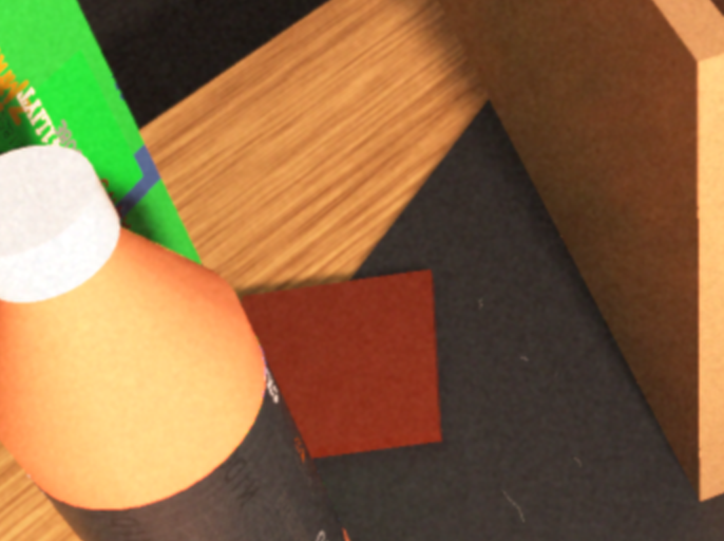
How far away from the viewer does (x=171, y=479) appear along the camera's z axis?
0.275m

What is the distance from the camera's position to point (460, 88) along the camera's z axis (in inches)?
19.82

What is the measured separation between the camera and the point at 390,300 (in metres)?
0.425

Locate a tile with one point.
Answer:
(354, 359)

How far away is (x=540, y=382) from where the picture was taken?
15.63 inches

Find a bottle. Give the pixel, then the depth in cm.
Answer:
(151, 420), 26.4 cm

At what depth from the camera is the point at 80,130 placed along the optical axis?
1.244 feet
